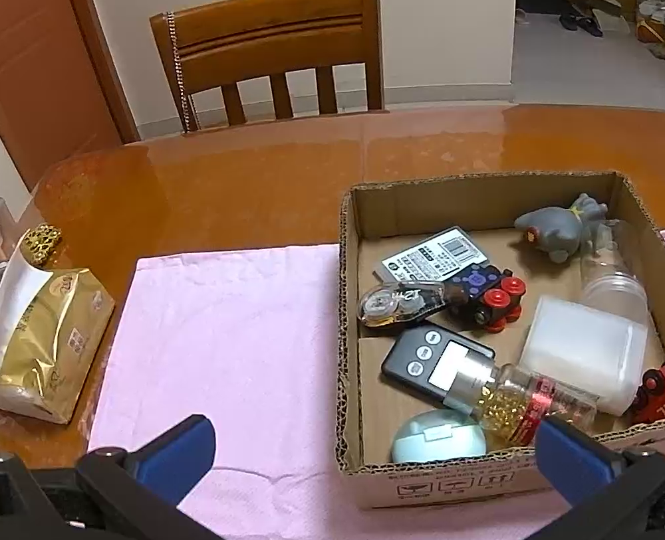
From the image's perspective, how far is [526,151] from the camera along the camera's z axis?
1.773 feet

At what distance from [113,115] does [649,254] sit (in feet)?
7.449

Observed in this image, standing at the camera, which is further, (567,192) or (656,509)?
(567,192)

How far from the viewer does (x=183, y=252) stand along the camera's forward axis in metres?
0.490

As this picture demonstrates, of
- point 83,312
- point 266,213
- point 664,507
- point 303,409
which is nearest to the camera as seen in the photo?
point 664,507

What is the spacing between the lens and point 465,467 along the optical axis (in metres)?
0.236

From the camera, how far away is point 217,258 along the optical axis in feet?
1.548

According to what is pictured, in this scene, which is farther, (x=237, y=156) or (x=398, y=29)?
(x=398, y=29)

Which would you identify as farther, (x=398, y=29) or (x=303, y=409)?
(x=398, y=29)

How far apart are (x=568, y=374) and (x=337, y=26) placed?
0.696 m

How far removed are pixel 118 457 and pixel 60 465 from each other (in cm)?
32.6

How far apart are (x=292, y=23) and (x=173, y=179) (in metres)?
0.374

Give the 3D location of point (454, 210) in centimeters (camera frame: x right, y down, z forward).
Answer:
(10.6, -5.3, 42.4)

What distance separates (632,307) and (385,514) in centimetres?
22.0

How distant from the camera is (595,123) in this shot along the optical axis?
57.3cm

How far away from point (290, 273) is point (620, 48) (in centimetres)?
312.6

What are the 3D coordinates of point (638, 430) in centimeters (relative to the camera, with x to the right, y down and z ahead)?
(16.5, 8.6, 22.2)

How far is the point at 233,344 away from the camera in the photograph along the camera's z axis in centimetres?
40.0

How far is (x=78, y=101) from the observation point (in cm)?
177.5

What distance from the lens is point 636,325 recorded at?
0.954 ft

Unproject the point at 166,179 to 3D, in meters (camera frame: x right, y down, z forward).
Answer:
(-0.208, -0.115, 0.590)

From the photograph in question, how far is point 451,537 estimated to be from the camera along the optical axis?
0.890ft

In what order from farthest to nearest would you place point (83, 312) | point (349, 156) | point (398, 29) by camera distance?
point (398, 29) > point (349, 156) > point (83, 312)
